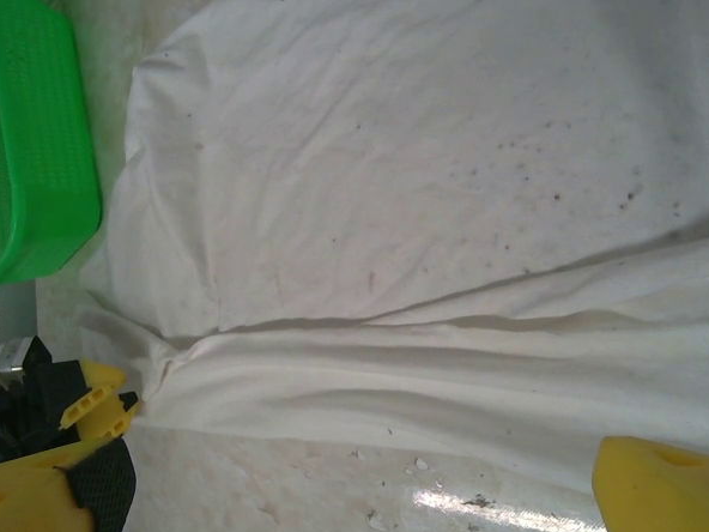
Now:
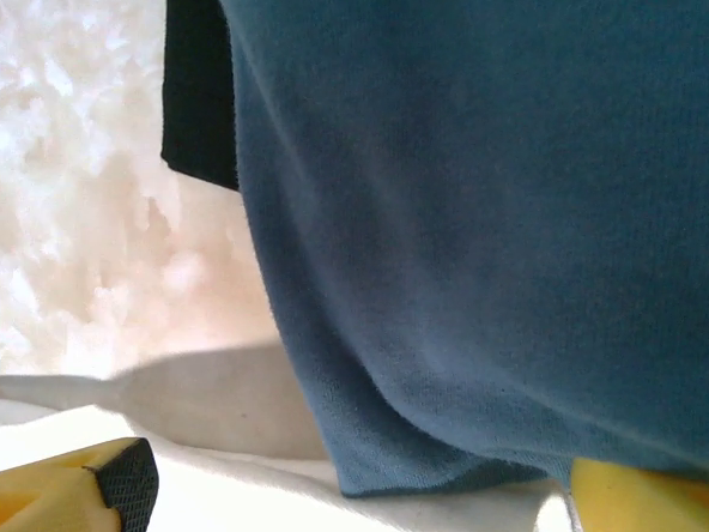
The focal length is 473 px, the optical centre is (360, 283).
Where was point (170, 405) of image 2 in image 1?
out of view
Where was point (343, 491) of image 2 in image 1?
out of view
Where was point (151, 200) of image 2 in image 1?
out of view
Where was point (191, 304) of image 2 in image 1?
out of view
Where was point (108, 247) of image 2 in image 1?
out of view
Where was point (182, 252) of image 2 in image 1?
out of view
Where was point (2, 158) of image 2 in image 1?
out of view
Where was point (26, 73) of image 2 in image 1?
out of view
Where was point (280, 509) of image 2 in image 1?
out of view
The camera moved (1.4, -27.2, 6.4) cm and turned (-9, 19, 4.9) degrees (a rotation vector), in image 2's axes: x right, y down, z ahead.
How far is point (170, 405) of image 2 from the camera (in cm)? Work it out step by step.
In image 1: out of view, so can't triangulate
Depth: about 17.0 cm
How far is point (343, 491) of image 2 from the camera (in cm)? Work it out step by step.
In image 1: out of view, so can't triangulate
Depth: about 11.0 cm
